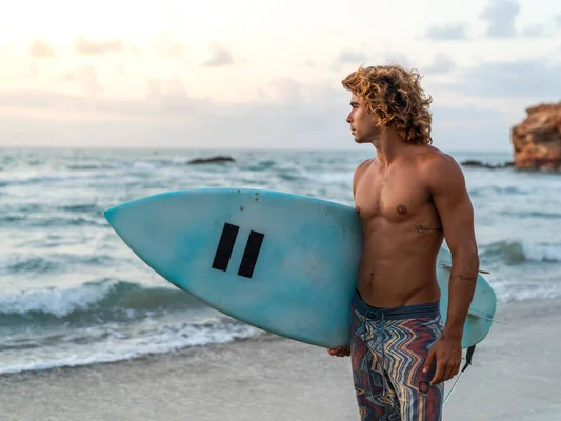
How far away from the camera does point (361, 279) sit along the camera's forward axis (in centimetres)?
218

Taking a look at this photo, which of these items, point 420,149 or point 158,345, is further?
point 158,345

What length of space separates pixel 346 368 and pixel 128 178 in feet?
63.4

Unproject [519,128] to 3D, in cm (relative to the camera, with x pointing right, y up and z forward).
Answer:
(1313, 448, 3687)

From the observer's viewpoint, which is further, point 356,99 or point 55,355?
point 55,355

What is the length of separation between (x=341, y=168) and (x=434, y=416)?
34.6 metres

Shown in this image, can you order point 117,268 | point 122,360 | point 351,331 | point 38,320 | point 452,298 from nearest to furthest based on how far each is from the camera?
point 452,298 → point 351,331 → point 122,360 → point 38,320 → point 117,268

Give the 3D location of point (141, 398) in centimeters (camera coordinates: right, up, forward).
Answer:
(-76, -102, 361)

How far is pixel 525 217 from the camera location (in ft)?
44.3

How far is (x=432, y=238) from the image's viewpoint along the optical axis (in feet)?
6.40

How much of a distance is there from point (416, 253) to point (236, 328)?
10.7ft

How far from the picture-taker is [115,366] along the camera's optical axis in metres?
4.16

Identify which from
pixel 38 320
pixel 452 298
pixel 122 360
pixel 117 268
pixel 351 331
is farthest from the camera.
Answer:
pixel 117 268

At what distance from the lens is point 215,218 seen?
2.44m

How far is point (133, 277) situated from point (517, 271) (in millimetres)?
4350

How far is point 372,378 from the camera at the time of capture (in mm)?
2060

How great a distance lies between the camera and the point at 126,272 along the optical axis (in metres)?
7.07

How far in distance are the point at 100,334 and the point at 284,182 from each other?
61.2ft

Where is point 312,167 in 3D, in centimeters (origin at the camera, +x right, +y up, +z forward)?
(167, 226, 3532)

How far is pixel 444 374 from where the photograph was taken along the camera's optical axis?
1.87m

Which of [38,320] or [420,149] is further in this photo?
[38,320]

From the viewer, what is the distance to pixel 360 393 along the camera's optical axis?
210cm

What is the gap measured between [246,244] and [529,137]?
36480mm
